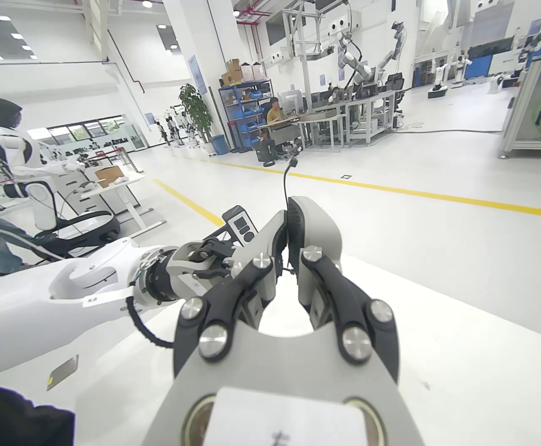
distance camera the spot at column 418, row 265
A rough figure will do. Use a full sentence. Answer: Looking through the camera, the spot at column 418, row 265 is about 125 centimetres away.
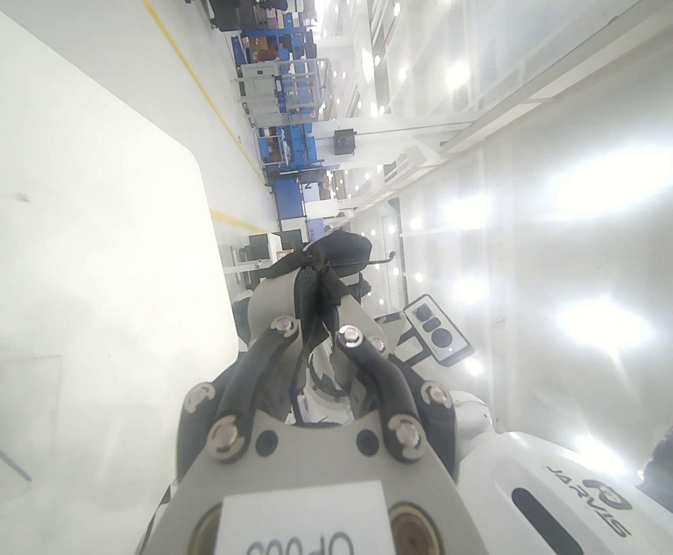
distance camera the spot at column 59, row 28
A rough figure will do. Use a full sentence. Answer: Looking through the camera, the spot at column 59, row 28 is about 102 centimetres away.
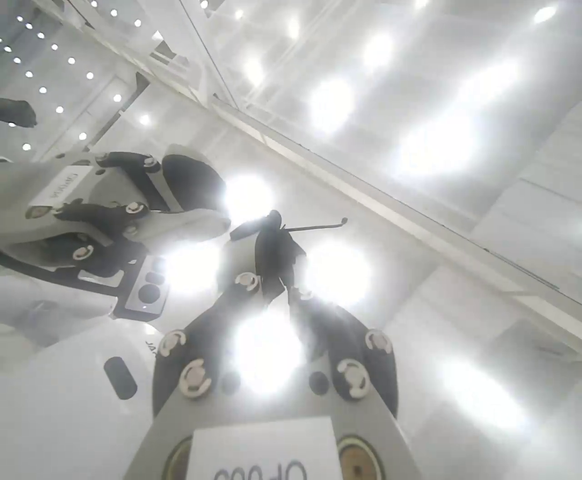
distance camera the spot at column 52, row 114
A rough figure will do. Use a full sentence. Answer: Looking through the camera, the spot at column 52, row 114 is about 472 centimetres away.
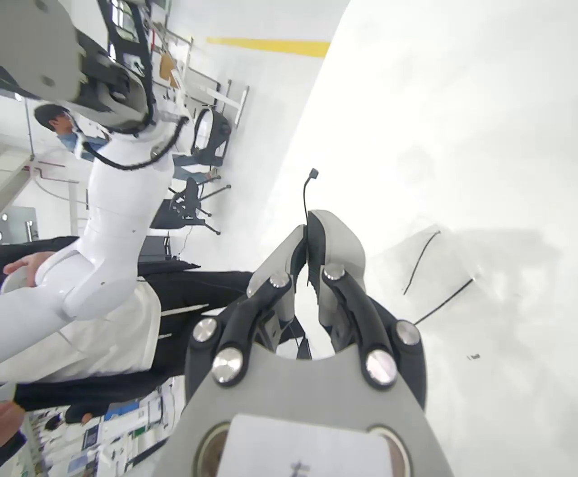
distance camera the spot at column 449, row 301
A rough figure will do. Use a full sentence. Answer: Looking through the camera, the spot at column 449, row 301 is about 23 centimetres away.
